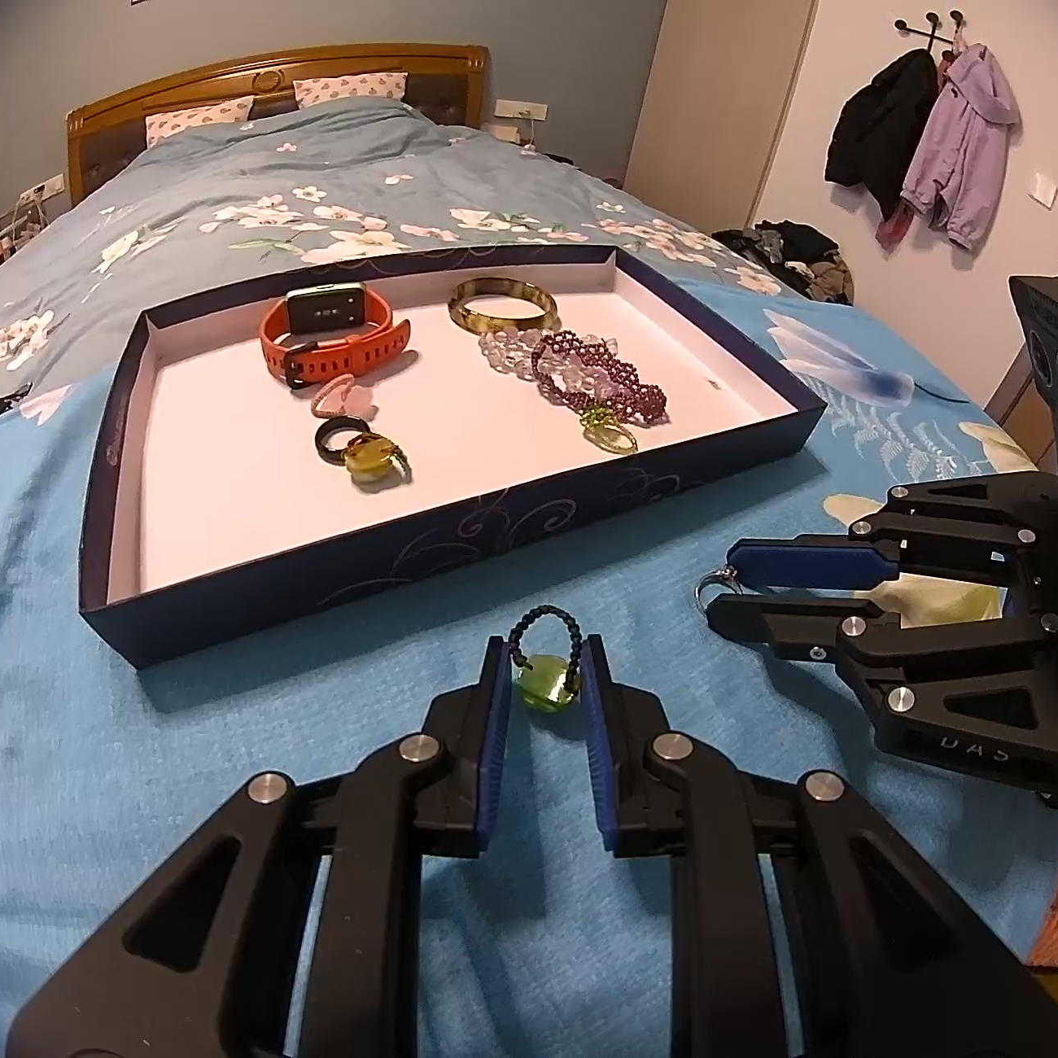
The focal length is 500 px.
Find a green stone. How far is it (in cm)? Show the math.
Position in the image: (543, 688)
Endpoints: (535, 655), (554, 712)
Span in the image = sqrt((554 - 535)^2 + (712 - 655)^2) = 60 px
Real span: about 1.6 cm
Depth = focal length * real span / span in the image = 500 * 1.6 / 60 = 13.3 cm
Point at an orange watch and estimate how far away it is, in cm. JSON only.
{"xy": [334, 306], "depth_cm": 21.9}
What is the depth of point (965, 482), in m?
0.135
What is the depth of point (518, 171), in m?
1.008
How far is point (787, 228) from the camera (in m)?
1.365
